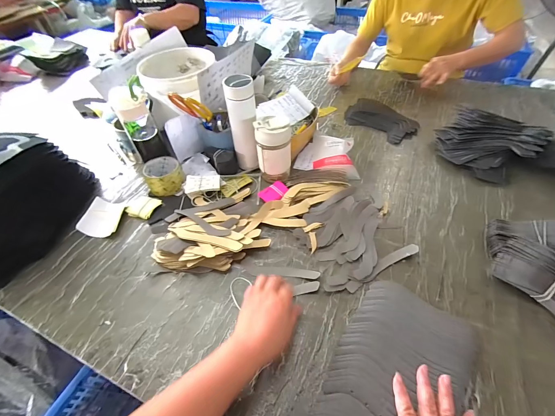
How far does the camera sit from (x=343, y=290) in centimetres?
47.4

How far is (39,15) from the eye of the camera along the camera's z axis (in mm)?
1841

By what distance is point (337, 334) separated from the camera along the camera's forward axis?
1.404 feet

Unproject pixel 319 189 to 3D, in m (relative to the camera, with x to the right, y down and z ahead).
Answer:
(0.099, -0.044, 0.617)

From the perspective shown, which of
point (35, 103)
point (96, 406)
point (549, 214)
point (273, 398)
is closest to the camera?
point (273, 398)

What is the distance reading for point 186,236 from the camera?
529 millimetres

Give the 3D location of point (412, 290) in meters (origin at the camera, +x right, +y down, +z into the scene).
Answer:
(0.245, 0.150, 0.473)

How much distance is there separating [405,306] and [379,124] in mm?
576

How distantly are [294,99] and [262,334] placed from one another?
2.070 feet

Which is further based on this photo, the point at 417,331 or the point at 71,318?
the point at 71,318

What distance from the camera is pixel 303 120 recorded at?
74.8 centimetres

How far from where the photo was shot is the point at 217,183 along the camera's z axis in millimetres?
632

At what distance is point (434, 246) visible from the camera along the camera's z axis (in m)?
0.528

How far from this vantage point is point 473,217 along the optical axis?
57.1cm

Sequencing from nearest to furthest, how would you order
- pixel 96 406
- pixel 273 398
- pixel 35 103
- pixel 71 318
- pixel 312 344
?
pixel 273 398 < pixel 312 344 < pixel 71 318 < pixel 96 406 < pixel 35 103

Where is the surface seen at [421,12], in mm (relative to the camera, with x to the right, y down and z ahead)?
(514, -700, 931)

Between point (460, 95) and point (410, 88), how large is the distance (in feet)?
0.528

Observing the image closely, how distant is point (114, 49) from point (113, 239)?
968 mm

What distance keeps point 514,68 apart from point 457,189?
197.8 centimetres

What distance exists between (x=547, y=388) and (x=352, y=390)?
0.896 feet

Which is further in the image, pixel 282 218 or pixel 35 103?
pixel 35 103

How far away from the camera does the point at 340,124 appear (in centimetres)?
82.5

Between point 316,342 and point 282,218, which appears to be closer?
point 316,342
